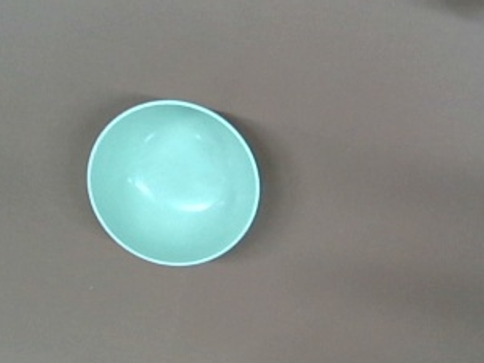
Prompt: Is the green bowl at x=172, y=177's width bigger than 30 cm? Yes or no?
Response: no

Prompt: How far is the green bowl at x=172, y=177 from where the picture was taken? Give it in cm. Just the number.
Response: 53.3

